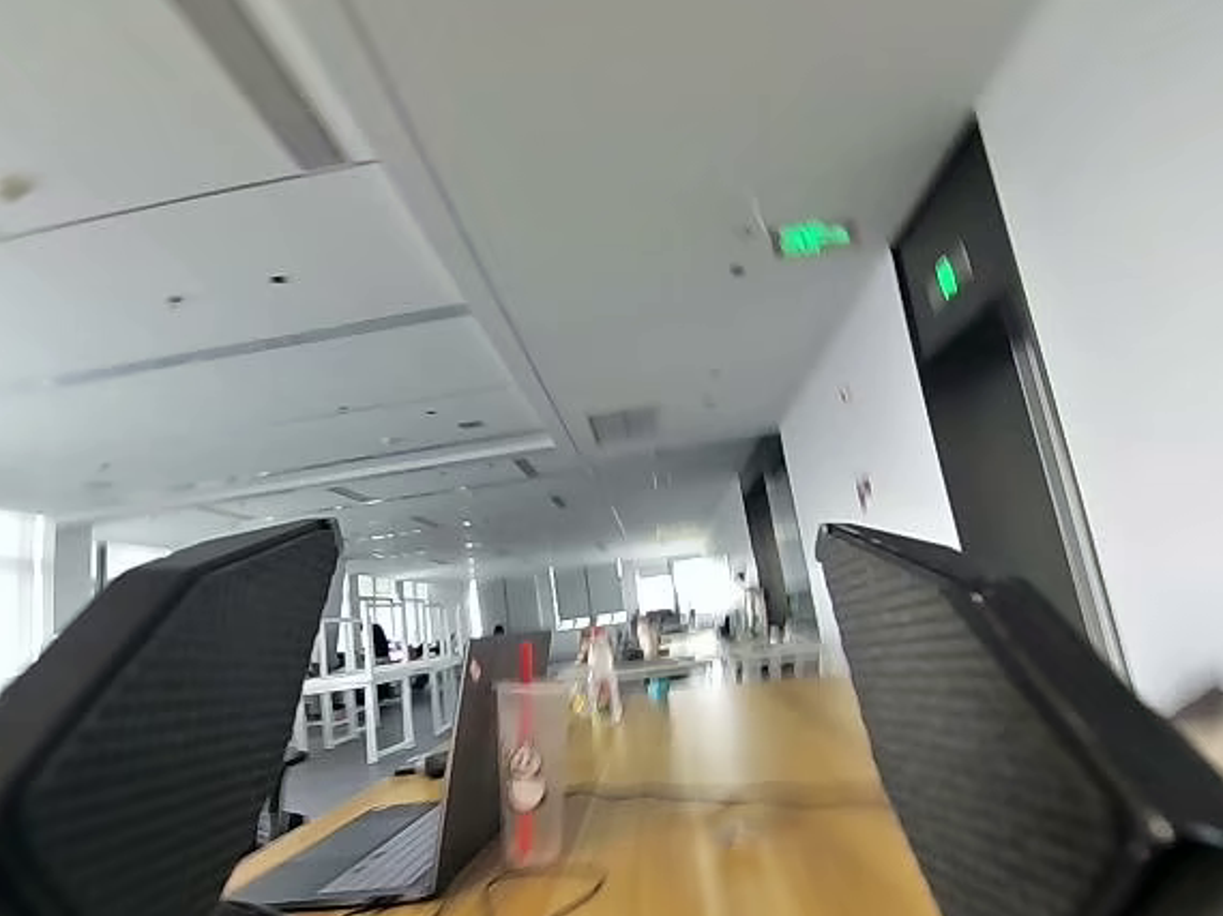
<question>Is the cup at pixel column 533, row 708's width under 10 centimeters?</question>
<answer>Yes.</answer>
